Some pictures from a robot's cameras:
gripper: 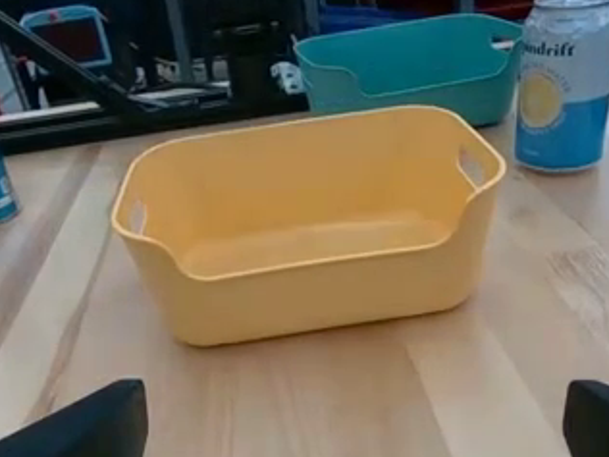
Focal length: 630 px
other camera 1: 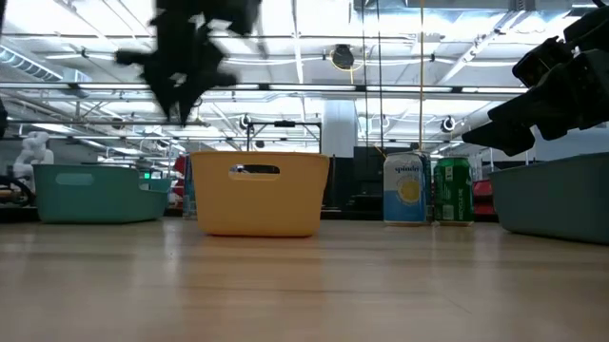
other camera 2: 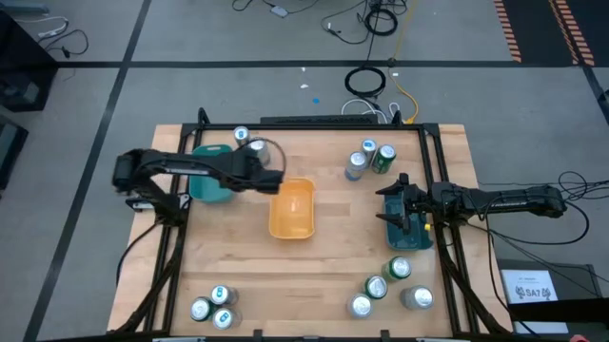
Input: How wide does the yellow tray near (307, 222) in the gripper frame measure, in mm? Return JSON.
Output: {"estimate_mm": 179}
